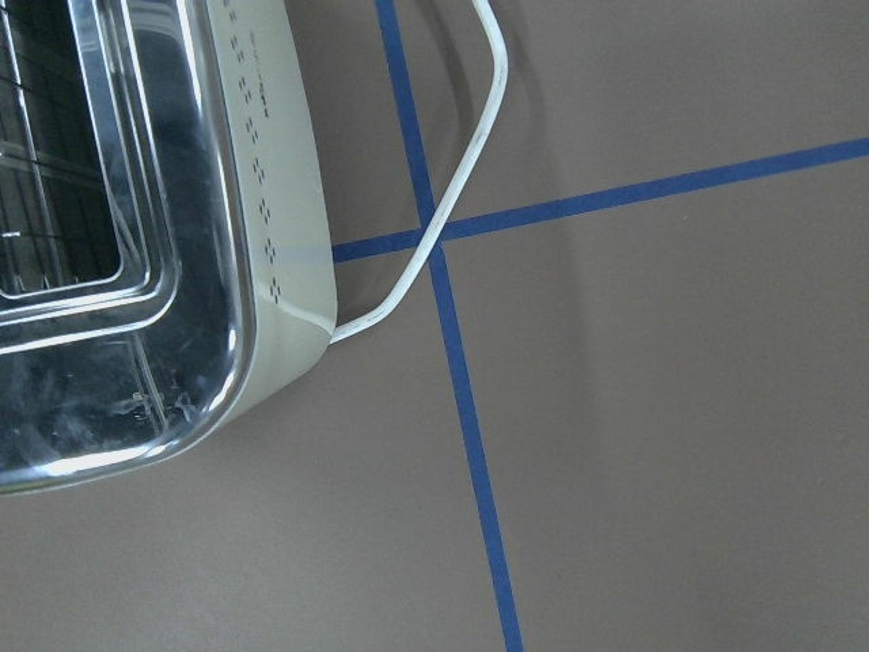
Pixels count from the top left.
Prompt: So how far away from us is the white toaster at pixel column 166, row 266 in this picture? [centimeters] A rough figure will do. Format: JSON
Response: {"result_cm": 18}

